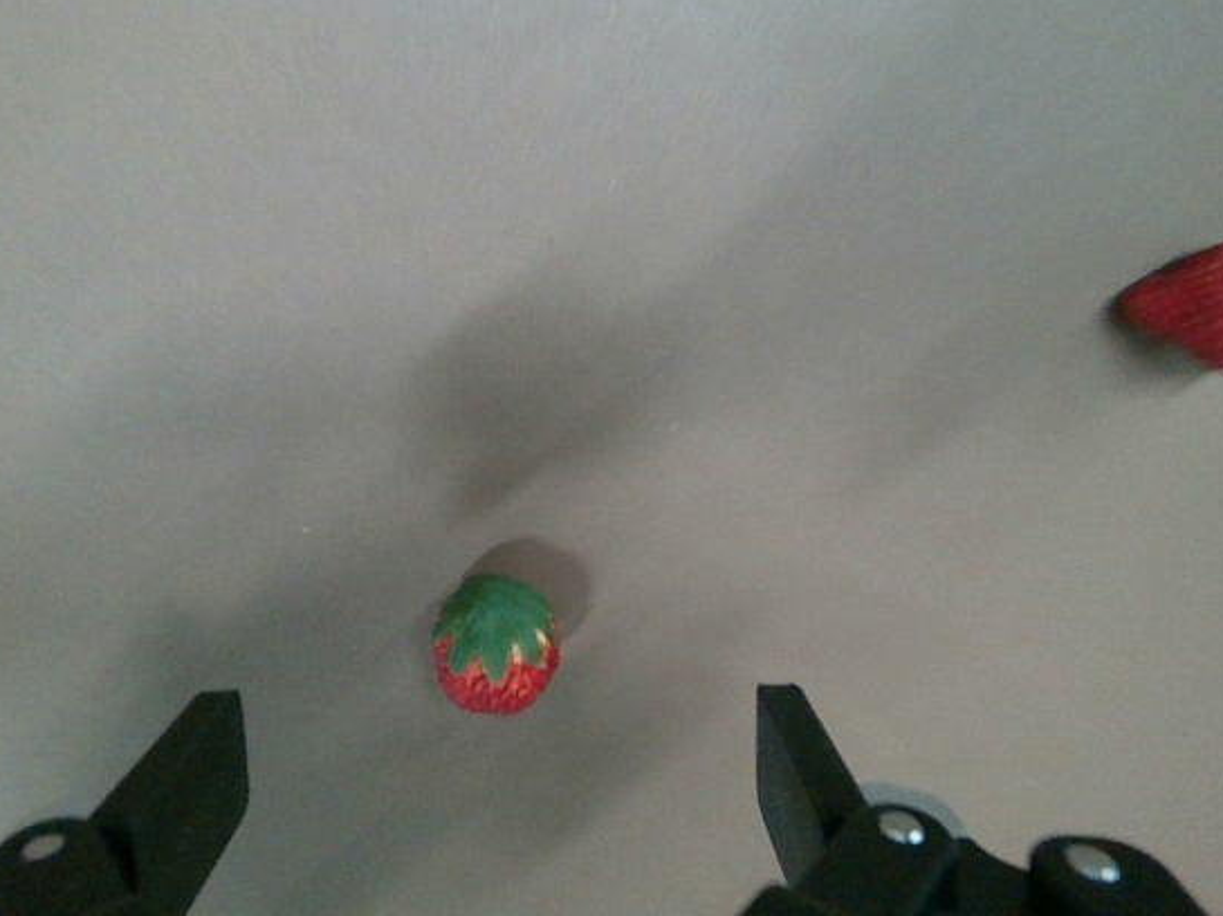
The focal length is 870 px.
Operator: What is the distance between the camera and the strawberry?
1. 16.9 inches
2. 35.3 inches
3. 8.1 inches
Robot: 3.
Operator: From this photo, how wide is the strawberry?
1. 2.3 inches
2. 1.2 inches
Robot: 2.
